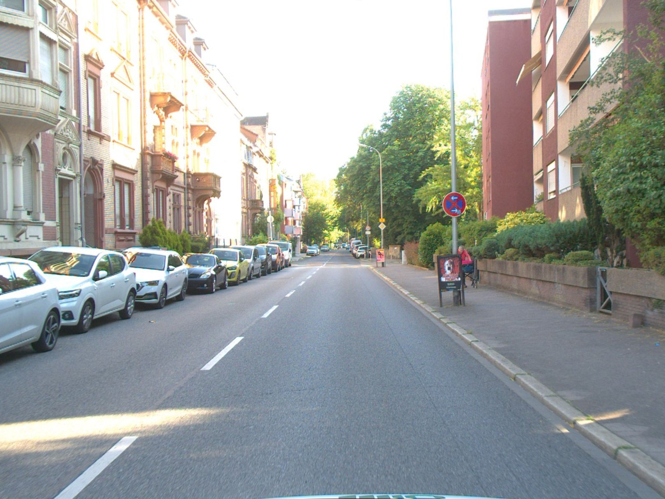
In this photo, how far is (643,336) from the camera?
998cm

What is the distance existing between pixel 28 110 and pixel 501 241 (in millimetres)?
14822

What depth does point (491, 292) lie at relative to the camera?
20157 millimetres

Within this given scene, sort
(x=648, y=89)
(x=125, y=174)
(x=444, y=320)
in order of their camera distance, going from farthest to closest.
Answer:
(x=125, y=174) → (x=444, y=320) → (x=648, y=89)

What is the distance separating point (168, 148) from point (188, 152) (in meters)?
4.90

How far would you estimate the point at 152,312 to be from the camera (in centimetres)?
1709

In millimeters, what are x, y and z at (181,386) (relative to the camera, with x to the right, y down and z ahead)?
(-1649, 1433, 7414)

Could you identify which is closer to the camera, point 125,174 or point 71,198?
point 71,198

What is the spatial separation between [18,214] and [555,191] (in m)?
19.4

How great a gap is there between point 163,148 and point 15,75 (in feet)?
61.0

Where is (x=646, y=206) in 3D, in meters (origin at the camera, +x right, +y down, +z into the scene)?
(4.96, -0.65, 10.44)

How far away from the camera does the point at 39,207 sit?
22.0 m

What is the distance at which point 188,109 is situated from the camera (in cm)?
4295

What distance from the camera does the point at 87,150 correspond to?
87.6ft

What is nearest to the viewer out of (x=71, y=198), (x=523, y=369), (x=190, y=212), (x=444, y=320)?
(x=523, y=369)

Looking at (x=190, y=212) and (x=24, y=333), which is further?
(x=190, y=212)

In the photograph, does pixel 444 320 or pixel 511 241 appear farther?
pixel 511 241

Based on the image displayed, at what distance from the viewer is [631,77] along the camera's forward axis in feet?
36.8

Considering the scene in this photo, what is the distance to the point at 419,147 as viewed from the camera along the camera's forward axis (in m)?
71.3

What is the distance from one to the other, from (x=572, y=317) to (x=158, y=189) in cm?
2745

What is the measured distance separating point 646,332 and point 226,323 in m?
7.80

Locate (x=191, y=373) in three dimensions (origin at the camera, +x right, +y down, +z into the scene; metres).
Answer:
(-1.70, 1.43, 8.16)

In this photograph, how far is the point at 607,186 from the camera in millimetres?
11933
